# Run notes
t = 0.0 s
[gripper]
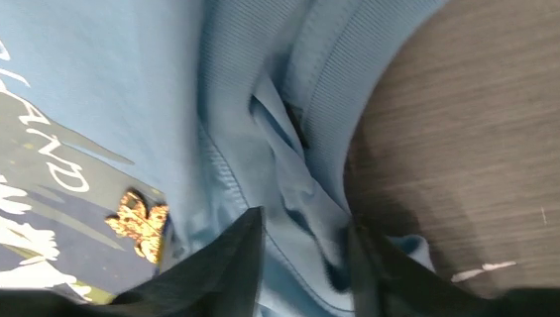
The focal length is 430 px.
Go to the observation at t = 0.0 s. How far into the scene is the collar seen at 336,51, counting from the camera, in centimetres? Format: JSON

{"result_cm": 12.1}

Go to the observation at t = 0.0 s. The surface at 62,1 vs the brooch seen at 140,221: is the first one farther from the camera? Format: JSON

{"result": false}

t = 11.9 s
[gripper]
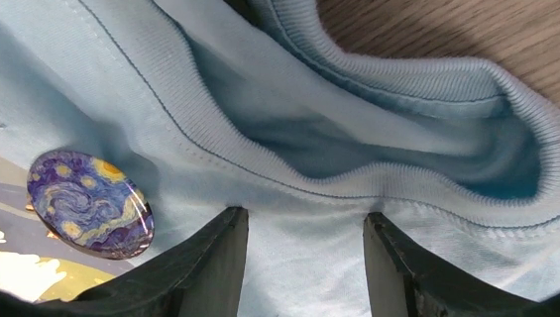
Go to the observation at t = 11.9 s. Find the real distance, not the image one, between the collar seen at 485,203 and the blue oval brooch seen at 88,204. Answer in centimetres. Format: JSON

{"result_cm": 12.6}

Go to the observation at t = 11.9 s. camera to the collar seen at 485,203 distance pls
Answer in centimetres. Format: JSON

{"result_cm": 11.8}

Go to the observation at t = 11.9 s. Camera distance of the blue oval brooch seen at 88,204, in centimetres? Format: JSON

{"result_cm": 14.8}

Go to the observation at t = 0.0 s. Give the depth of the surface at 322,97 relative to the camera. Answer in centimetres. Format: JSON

{"result_cm": 12.9}

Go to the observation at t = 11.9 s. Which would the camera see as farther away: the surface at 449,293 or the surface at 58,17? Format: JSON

{"result": "surface at 58,17"}

